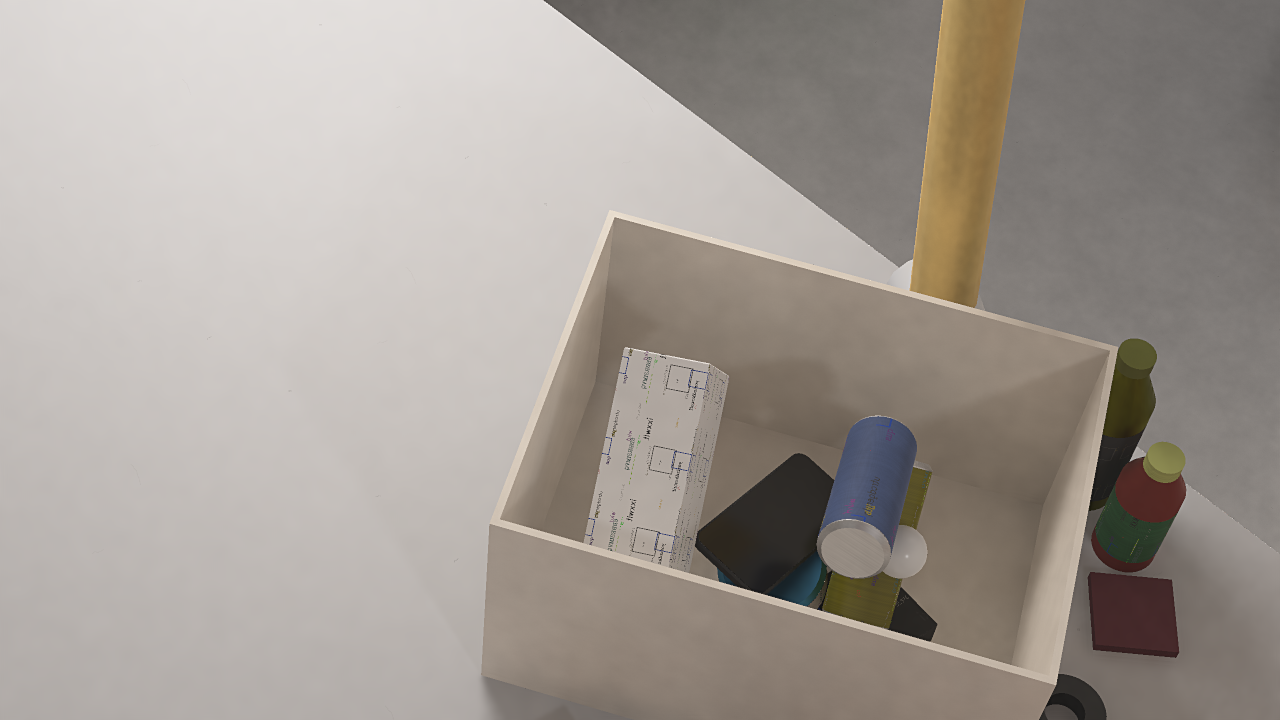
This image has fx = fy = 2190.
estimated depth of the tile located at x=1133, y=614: 6 ft.
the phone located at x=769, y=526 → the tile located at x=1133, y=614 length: 1 ft.
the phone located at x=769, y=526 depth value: 6 ft.
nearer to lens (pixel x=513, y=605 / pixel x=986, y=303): Pixel x=513, y=605.
